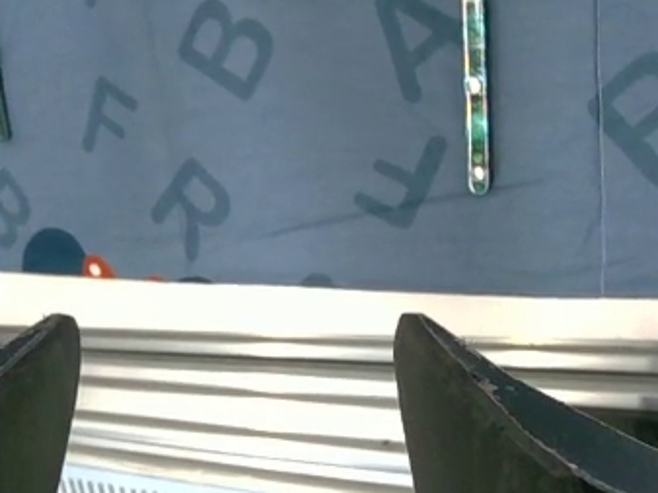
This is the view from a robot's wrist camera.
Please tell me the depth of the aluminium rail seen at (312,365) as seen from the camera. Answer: 49.6 centimeters.
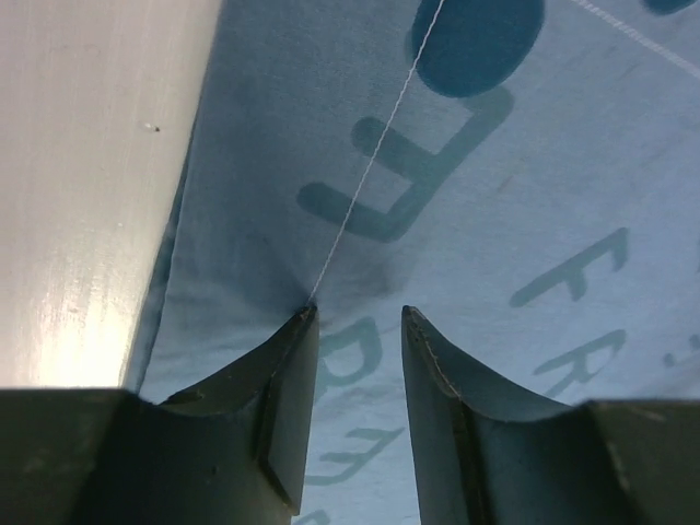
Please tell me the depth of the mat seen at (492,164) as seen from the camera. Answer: 13.3 centimeters.
